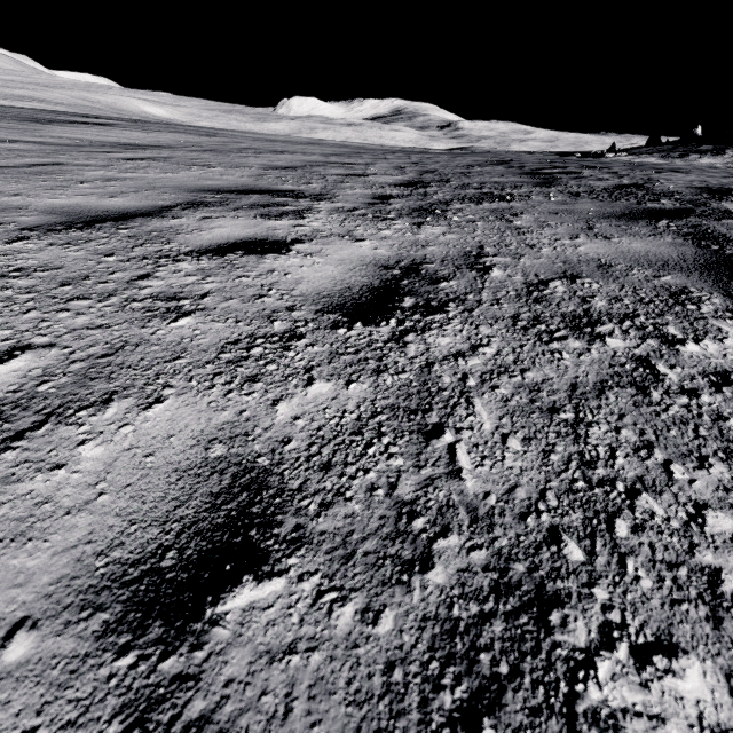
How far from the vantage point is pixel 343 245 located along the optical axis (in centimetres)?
257

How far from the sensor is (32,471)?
92cm

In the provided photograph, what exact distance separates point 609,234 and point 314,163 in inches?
225

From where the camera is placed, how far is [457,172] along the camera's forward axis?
7.02 meters

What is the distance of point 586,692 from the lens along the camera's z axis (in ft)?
2.09

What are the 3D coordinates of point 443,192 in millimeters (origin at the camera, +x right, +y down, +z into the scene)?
(995, -2232, 4715)

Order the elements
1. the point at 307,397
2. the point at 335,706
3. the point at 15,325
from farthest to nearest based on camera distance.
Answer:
1. the point at 15,325
2. the point at 307,397
3. the point at 335,706

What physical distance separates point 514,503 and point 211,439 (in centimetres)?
85

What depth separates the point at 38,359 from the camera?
50.5 inches

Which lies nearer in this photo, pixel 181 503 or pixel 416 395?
pixel 181 503

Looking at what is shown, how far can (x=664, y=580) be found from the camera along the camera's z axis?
79 centimetres

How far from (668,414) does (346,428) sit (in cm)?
107

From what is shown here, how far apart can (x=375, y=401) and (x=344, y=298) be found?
801mm

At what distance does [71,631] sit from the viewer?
667mm

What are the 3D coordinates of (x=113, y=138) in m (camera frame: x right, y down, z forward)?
(-5.81, -5.26, 8.43)

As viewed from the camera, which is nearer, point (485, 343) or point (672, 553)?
point (672, 553)

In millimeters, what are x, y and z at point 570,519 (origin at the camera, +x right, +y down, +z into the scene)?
(504, 377, 904)

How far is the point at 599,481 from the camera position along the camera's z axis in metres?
1.00

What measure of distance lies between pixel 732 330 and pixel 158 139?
38.8 ft

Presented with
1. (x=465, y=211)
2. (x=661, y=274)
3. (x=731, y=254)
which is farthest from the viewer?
(x=465, y=211)

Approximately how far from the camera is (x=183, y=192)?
3.57m

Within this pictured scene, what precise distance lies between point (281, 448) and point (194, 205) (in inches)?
115

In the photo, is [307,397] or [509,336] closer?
[307,397]
